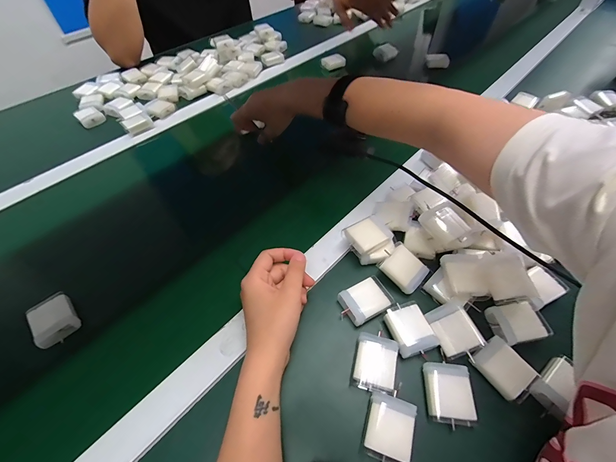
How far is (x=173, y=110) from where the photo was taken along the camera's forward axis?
1.981ft

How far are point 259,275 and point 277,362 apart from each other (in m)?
0.09

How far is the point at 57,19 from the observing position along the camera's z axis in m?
1.20

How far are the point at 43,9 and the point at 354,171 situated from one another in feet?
4.96

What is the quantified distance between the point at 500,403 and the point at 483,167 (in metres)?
0.23

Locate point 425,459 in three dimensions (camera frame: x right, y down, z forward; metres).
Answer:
(0.110, 0.215, 0.280)

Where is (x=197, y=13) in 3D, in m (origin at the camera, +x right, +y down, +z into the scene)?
(-0.333, -0.658, 0.880)

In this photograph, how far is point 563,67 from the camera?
0.80 meters

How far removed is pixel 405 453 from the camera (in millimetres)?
259

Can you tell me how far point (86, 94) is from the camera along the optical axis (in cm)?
63.9

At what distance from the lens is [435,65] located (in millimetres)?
708

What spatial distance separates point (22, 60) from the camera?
3.827ft

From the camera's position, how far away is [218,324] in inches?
23.08

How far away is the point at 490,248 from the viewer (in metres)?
0.38

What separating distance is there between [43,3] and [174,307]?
1.45m

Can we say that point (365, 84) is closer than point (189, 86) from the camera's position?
Yes

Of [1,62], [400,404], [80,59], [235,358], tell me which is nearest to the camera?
[400,404]

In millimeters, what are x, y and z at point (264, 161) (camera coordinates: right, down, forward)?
(-88, -142, 597)

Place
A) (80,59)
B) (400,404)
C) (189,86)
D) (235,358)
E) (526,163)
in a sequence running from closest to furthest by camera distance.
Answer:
(526,163) < (400,404) < (235,358) < (189,86) < (80,59)

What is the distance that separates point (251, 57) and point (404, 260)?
659 millimetres

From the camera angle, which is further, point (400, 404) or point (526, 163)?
point (400, 404)

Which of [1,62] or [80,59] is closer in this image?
[1,62]

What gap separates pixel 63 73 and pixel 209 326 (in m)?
1.42
